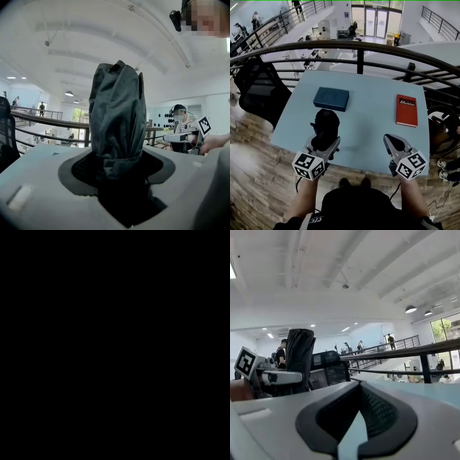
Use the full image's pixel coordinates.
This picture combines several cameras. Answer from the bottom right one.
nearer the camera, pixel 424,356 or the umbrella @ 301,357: umbrella @ 301,357
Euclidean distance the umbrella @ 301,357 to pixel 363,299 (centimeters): 493
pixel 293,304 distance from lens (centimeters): 331
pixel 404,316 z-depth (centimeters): 574
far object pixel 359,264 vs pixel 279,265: pixel 359,264
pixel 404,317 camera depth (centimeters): 574
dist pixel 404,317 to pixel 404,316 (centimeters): 8
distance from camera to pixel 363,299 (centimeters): 449
